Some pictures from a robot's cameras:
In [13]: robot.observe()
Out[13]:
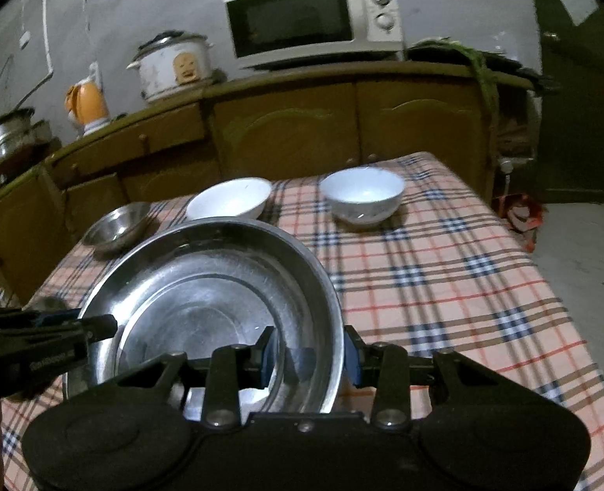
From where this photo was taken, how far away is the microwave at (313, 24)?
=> 61.1 cm
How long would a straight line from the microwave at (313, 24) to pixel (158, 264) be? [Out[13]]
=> 73.7 cm
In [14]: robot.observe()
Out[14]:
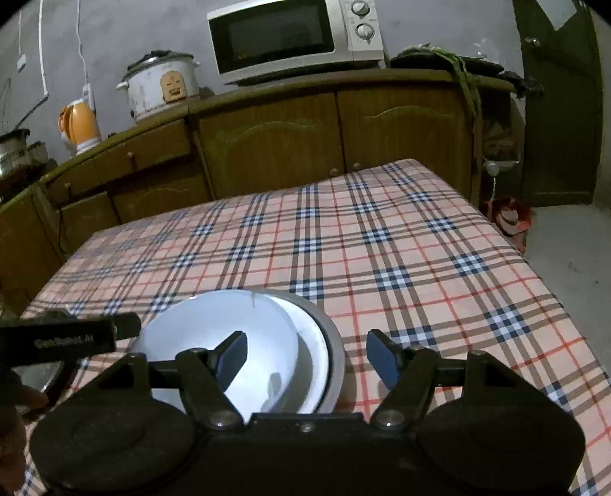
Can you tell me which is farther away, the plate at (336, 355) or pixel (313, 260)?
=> pixel (313, 260)
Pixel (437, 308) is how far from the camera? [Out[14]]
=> 26.6 cm
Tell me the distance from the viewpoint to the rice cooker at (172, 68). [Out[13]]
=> 75.9 cm
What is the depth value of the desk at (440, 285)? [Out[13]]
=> 31.2 cm
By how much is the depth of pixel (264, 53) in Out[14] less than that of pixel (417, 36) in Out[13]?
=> 27.9 cm
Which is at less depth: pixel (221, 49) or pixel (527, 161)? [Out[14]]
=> pixel (221, 49)
